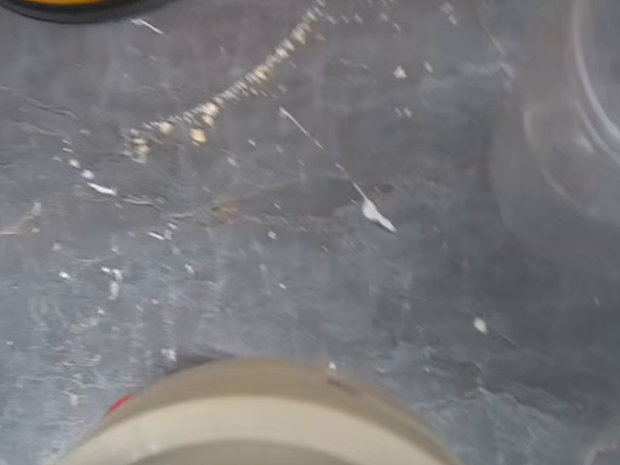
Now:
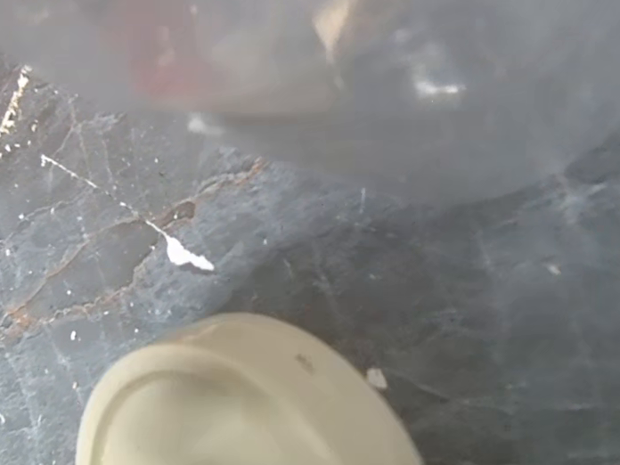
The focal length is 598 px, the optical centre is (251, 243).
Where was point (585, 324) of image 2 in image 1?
[602, 332]
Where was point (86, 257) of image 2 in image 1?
[298, 189]
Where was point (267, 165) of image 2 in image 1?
[451, 184]
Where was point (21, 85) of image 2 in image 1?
[280, 54]
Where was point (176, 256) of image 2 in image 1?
[369, 213]
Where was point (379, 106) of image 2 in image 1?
[532, 180]
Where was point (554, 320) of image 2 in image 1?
[588, 325]
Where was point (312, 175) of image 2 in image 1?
[478, 201]
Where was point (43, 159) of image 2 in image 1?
[281, 111]
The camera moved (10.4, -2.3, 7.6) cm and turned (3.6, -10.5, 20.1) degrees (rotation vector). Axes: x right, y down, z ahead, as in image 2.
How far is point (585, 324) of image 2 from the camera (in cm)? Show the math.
In image 1: (602, 332)
Lens distortion: small
With the camera's turn undone = (602, 332) rotated by (-3.6, 10.5, -20.1) degrees = (788, 219)
Parallax in x = 788 - 585 = 203 px
Pixels from centre = 788 - 251 = 537 px
Depth = (focal length · move right - pixels from centre · move ahead) / parallax = (598 · 10.4 - 537 · 7.6) / 203 = (6219.2 - 4081.2) / 203 = 2138 / 203 = 10.5 cm
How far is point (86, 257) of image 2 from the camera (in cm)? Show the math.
In image 1: (298, 189)
Lens distortion: small
With the camera's turn undone = (298, 189) rotated by (-3.6, 10.5, -20.1) degrees = (393, 192)
Parallax in x = 393 - 86 = 307 px
Pixels from centre = 393 - 251 = 142 px
Depth = (focal length · move right - pixels from centre · move ahead) / parallax = (598 · 10.4 - 142 · 7.6) / 307 = (6219.2 - 1079.2) / 307 = 5140 / 307 = 16.7 cm
